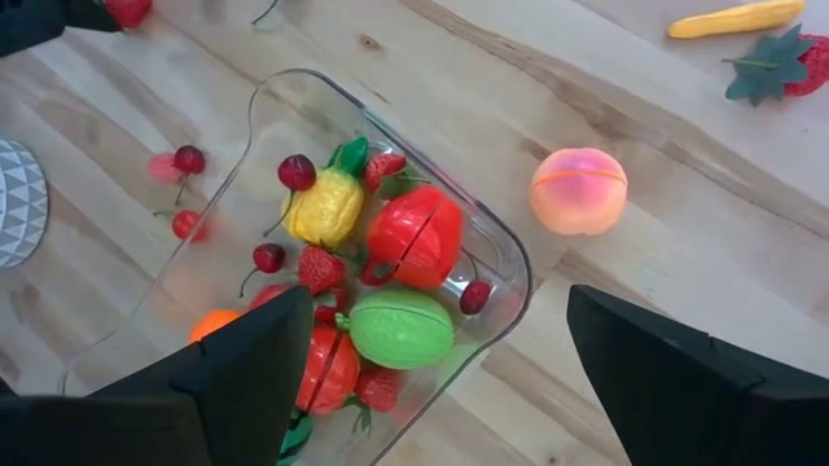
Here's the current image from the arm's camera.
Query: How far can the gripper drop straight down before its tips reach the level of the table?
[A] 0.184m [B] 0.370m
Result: A
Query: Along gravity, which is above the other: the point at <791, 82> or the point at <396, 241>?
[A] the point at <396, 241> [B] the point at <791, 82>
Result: A
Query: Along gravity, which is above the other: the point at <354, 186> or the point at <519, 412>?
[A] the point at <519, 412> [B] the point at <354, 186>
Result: B
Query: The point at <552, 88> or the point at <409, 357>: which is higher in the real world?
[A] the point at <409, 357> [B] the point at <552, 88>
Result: A
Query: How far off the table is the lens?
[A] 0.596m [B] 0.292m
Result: B
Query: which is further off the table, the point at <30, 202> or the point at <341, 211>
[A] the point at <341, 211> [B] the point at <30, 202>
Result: A
